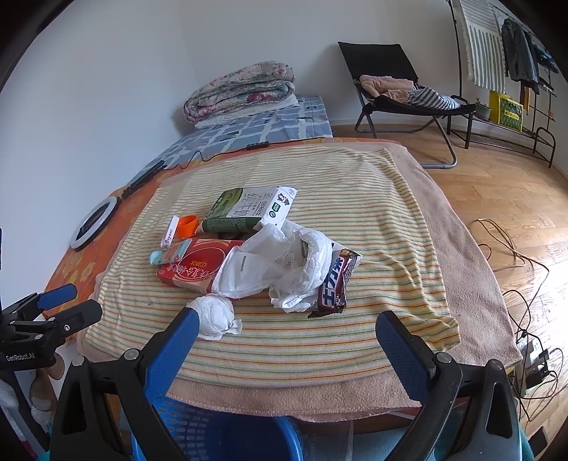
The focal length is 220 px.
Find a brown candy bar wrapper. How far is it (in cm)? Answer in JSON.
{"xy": [332, 300], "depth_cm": 20.1}
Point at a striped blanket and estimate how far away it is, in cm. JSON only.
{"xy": [354, 195], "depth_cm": 33.5}
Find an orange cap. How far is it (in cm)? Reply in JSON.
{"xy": [186, 228], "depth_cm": 31.8}
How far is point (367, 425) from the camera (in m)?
0.309
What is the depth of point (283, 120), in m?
0.879
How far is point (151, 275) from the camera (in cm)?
29.7
